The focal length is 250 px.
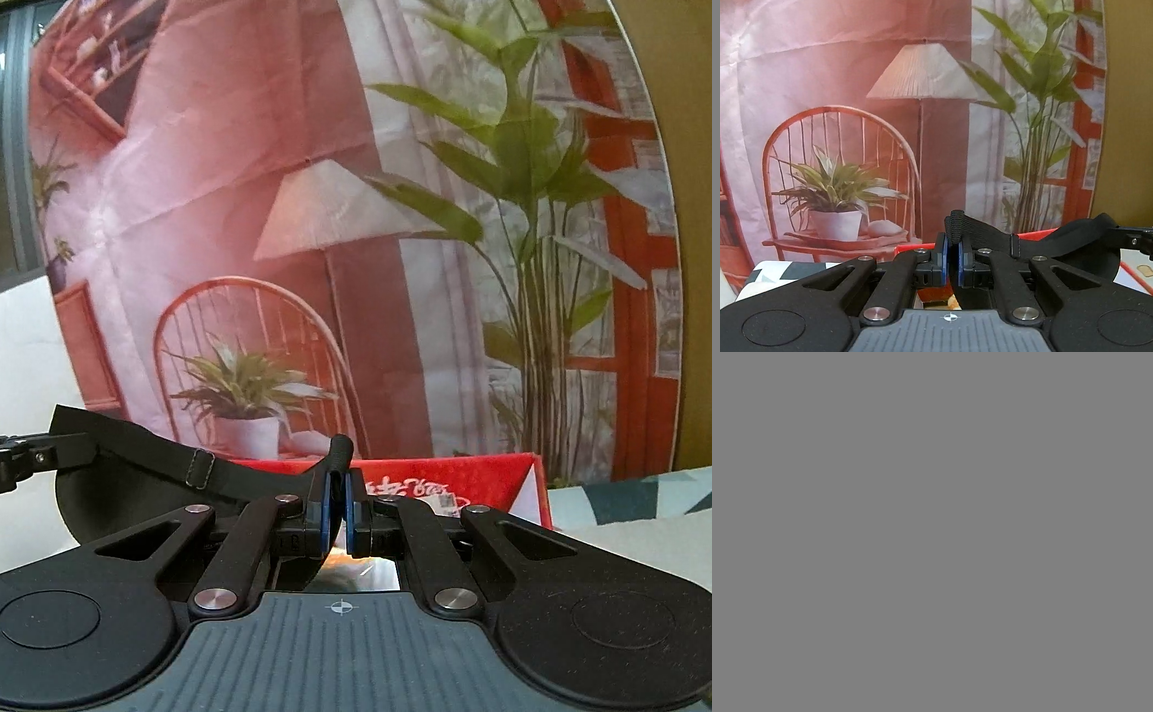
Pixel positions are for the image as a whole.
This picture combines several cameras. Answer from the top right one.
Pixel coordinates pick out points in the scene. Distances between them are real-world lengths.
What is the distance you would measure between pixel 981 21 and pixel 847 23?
0.297 meters

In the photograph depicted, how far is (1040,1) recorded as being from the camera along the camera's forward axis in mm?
474

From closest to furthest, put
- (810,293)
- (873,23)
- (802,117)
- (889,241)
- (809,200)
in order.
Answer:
(810,293)
(873,23)
(802,117)
(809,200)
(889,241)

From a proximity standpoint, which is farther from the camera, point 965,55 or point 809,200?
point 809,200

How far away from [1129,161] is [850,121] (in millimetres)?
748

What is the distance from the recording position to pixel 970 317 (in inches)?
2.29

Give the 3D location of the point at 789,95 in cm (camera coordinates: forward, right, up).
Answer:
(49.4, -34.2, 18.3)

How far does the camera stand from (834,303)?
6.2 cm

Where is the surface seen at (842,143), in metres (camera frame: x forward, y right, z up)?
(0.546, -0.214, 0.073)

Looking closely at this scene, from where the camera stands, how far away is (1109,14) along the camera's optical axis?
0.480 m

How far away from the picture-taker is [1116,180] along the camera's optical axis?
61.0cm

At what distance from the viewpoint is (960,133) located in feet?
1.866

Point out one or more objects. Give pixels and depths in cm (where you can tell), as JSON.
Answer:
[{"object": "printed backdrop", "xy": [888, 86], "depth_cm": 51.7}, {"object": "black eye mask", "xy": [1081, 248]}]

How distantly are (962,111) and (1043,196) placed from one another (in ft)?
1.035

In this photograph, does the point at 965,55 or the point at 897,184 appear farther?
the point at 897,184

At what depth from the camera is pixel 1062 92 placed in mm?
554

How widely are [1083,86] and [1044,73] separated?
12.5cm

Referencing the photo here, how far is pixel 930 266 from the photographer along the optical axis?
98mm
